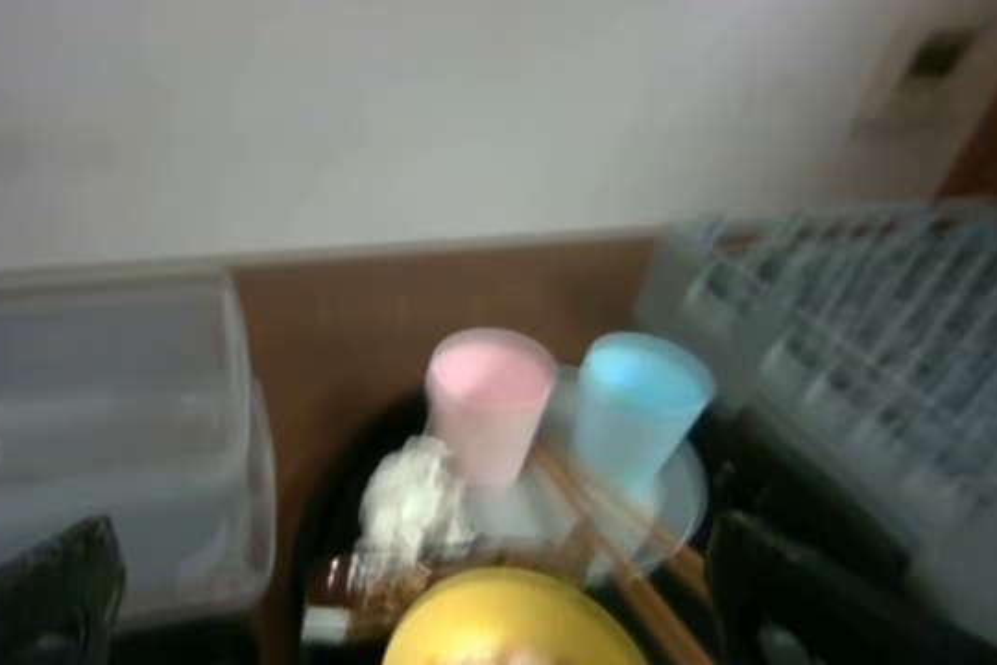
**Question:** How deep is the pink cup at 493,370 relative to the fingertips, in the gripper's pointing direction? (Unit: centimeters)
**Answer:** 28.3

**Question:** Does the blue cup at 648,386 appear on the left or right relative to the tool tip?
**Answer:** right

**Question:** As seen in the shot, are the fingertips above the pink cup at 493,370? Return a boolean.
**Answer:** False

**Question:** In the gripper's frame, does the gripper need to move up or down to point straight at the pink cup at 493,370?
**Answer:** down

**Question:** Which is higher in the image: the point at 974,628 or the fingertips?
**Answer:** The fingertips

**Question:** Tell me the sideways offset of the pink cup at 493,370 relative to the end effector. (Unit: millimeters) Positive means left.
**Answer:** -51

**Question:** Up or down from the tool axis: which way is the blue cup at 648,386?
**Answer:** down

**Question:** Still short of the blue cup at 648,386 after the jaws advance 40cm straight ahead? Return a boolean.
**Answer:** False

